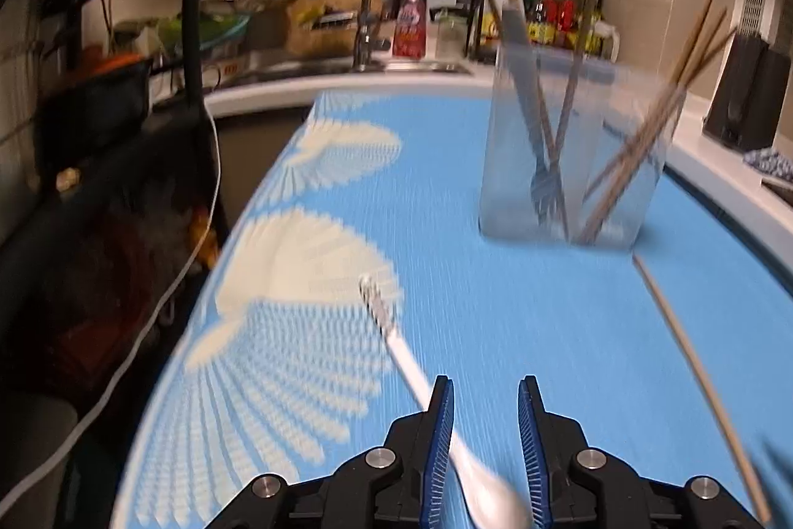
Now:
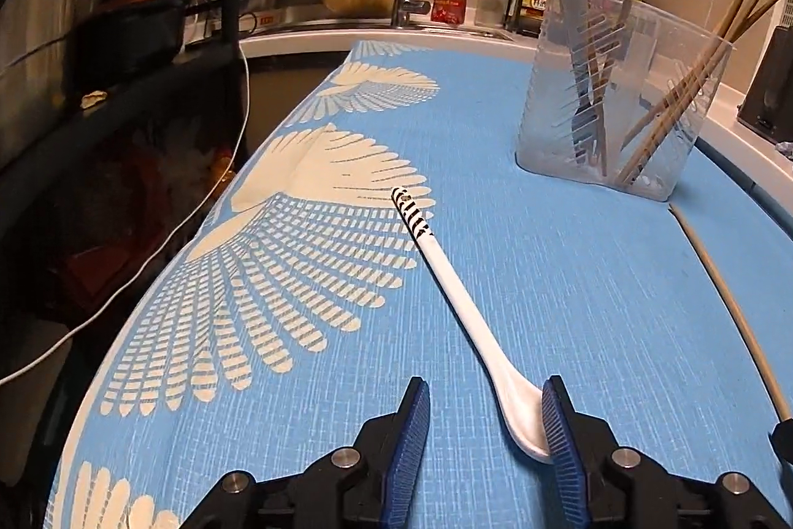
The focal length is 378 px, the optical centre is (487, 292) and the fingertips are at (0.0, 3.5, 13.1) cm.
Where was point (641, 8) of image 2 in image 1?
[594, 57]
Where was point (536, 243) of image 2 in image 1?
[501, 327]
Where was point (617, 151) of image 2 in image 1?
[578, 207]
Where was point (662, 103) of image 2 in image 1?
[618, 155]
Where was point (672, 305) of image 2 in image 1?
[631, 374]
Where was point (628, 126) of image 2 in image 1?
[587, 181]
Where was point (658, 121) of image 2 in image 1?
[616, 175]
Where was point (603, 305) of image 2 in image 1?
[563, 387]
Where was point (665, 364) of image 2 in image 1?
[622, 439]
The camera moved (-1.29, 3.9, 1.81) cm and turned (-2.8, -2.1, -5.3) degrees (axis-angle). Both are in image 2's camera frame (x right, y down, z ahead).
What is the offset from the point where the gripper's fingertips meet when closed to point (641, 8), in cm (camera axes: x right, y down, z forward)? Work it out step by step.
In image 1: (594, 57)
Lens distortion: too large to triangulate
Depth ≈ 18.8 cm
Right of the camera ≈ 10.6 cm
Down from the camera ≈ -19.4 cm
Offset = (right, down, depth) − fingertips = (10.6, -19.4, 18.8) − (0.0, 3.5, 13.1) = (10.6, -22.9, 5.7) cm
Between the fingers? no
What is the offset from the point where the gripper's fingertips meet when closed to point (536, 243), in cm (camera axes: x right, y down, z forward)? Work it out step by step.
In image 1: (501, 327)
Lens distortion: small
With the camera's turn undone = (501, 327) rotated by (2.8, 2.1, 5.3) degrees = (512, 310)
Shift in y = 310 − 243 = 67 px
Pixels from centre = 310 − 292 = 18 px
Depth = (focal length × move down − pixels from centre × move ahead) / shift = (378 × 3.9 − 18 × 1.81) / 67 = (1474.2 − 32.58) / 67 = 1441.62 / 67 = 21.5 cm
Right of the camera = (x − centre x) × depth / focal length = (536 − 487) × 21.5 / 378 = 2.8 cm
Down from the camera = (y − centre y) × depth / focal length = (243 − 292) × 21.5 / 378 = -2.8 cm
Offset = (right, down, depth) − fingertips = (2.8, -2.8, 21.5) − (0.0, 3.5, 13.1) = (2.8, -6.3, 8.4) cm
Between the fingers? no
